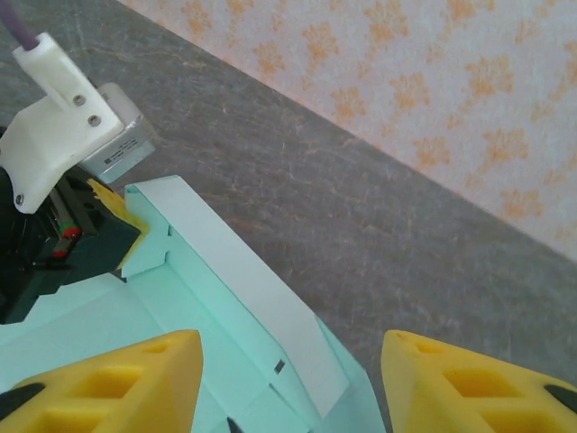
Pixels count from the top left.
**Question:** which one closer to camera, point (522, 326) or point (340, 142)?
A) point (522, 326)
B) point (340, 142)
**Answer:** A

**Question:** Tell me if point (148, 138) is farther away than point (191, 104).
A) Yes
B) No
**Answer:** B

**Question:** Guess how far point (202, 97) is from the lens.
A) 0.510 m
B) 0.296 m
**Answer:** A

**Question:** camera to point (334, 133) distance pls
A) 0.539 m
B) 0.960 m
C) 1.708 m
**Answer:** A

